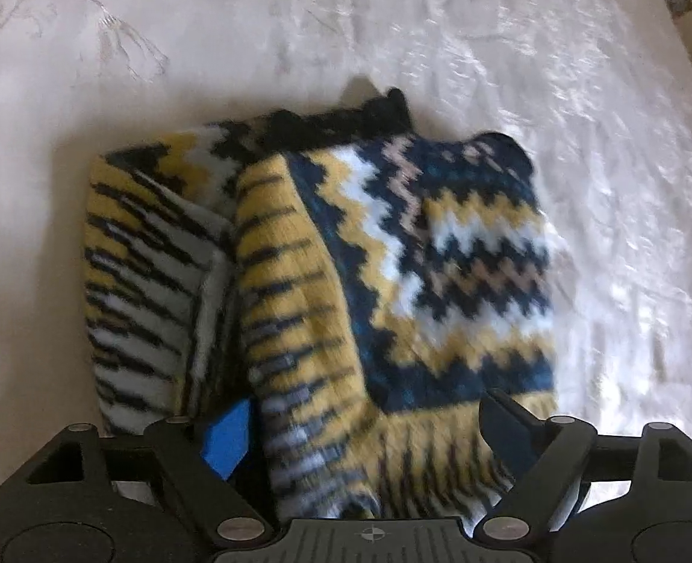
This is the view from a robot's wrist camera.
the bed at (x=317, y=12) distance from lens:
22 centimetres
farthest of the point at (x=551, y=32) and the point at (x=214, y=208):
The point at (x=551, y=32)
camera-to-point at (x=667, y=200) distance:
45 centimetres
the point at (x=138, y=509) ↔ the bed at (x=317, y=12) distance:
24 centimetres
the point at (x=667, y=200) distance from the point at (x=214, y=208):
54 centimetres
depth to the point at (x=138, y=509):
6 centimetres
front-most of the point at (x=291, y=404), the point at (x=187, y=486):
The point at (x=187, y=486)
